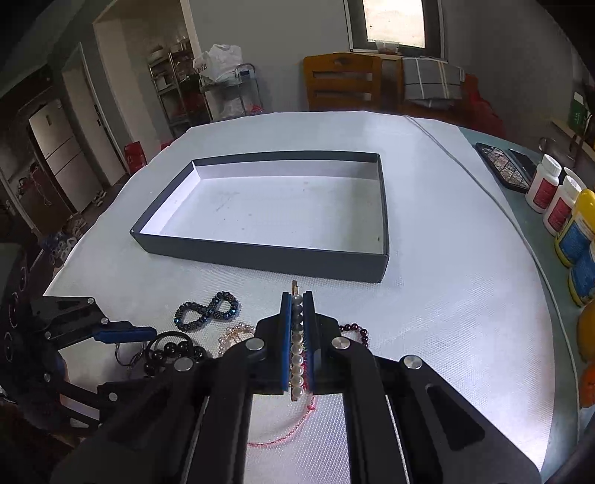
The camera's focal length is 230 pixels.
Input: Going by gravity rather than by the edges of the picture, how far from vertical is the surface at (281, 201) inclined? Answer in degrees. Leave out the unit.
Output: 89
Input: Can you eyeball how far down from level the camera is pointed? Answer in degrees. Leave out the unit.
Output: 48
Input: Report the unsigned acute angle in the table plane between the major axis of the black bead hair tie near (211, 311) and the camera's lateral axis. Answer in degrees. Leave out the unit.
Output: 18
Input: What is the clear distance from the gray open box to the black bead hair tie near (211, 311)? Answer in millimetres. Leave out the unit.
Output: 28
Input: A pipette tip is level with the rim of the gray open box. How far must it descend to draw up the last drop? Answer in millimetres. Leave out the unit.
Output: 38
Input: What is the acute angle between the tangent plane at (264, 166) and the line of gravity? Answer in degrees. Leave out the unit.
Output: 7
